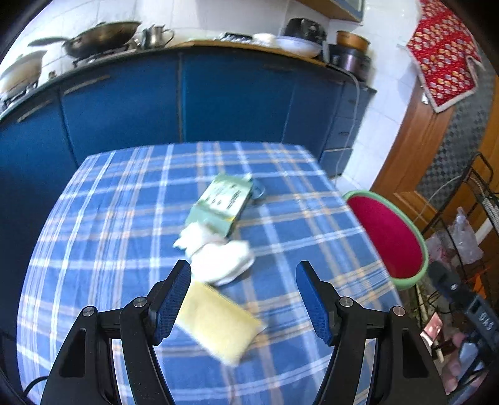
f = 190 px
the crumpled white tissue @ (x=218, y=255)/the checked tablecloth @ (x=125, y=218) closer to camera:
the crumpled white tissue
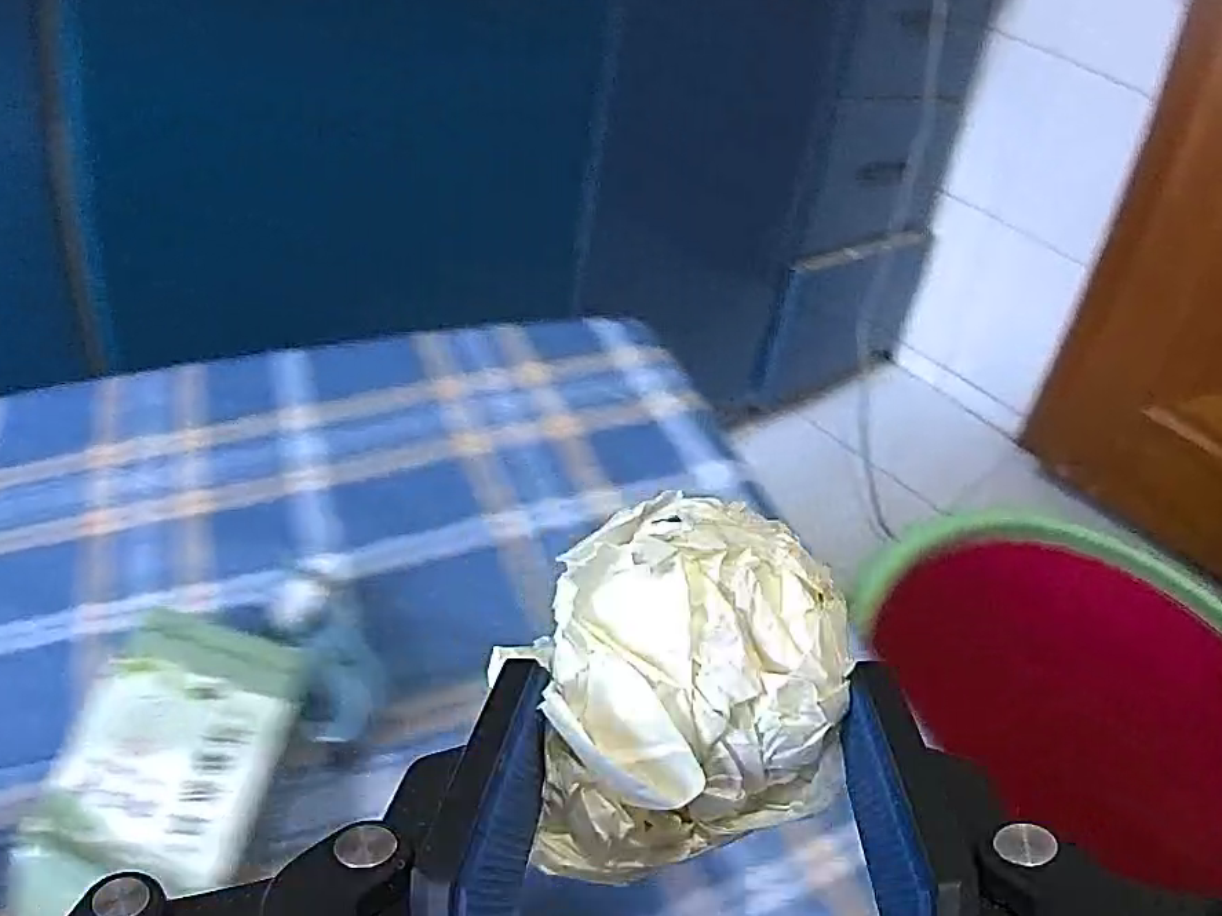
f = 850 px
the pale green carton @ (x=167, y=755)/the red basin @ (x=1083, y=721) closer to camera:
the pale green carton
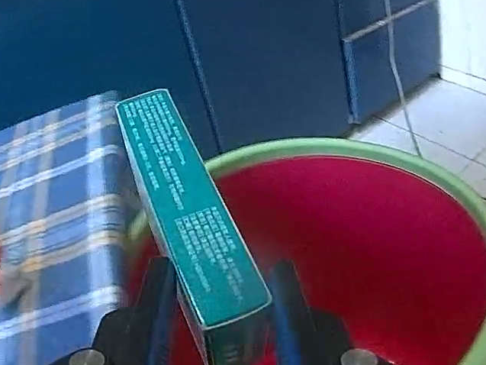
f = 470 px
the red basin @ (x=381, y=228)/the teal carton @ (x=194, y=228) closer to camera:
the teal carton
